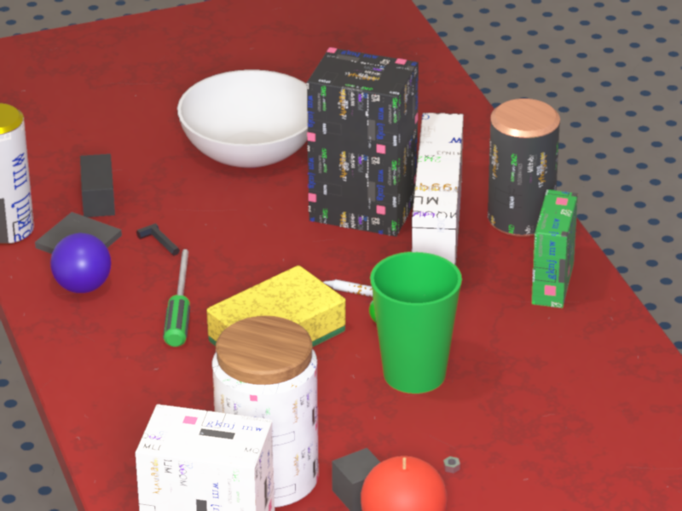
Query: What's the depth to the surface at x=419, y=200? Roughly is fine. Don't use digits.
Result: Two hundred thirty-four centimetres
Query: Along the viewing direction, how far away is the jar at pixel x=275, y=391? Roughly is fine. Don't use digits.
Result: Two hundred four centimetres
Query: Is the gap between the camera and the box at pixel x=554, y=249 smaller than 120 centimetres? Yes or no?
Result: No
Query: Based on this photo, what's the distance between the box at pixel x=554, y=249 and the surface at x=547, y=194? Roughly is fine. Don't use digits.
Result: Seven centimetres
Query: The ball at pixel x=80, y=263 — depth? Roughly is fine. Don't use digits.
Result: Two hundred thirty-three centimetres
